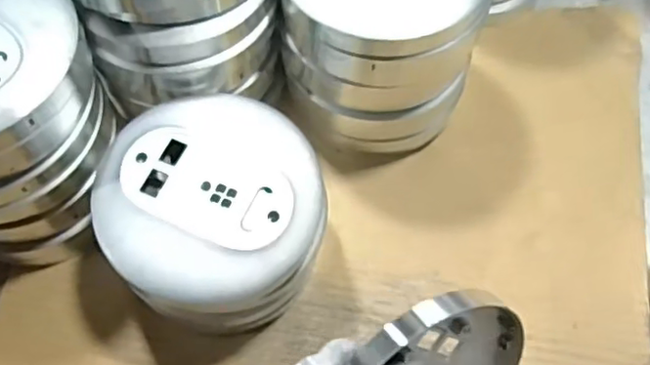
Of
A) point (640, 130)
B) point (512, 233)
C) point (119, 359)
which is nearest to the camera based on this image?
point (119, 359)

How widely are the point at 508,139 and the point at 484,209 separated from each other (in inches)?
2.48

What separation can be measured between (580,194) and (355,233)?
0.563 ft

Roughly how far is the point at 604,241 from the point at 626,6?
0.233 meters

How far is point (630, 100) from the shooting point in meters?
0.516

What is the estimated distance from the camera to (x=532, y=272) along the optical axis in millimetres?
446

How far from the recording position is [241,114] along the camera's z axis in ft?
1.280

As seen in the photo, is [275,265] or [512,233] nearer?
[275,265]

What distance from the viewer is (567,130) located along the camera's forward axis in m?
0.498

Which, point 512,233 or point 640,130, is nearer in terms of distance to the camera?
point 512,233

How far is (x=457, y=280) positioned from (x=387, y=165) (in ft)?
0.342

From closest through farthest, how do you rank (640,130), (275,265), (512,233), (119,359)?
1. (275,265)
2. (119,359)
3. (512,233)
4. (640,130)

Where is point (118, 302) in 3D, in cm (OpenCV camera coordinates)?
(-14.5, 8.4, 42.8)

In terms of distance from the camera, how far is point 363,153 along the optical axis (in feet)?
1.607

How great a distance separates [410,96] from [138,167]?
19.2 centimetres

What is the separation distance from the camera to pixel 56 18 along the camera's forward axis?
1.157 feet

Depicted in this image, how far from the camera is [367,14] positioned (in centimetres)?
39.5

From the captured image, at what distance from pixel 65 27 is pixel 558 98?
0.364m

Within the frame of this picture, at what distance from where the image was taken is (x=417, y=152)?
0.492 m

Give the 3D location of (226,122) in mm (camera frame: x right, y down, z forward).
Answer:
(-61, -36, 386)

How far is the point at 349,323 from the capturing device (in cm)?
42.6

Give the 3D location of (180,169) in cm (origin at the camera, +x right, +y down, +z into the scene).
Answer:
(-8.7, -0.7, 37.3)
